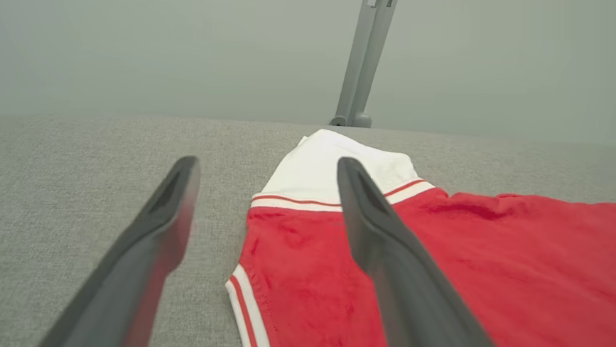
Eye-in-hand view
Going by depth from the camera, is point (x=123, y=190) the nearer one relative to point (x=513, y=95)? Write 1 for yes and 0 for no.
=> 1
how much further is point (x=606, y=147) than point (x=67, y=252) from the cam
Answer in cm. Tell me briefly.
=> Close to 33.7 cm.
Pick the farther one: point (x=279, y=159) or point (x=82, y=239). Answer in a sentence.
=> Point (x=279, y=159) is the farther one.
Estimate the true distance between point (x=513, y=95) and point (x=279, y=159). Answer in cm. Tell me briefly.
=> About 69.7 cm apart.
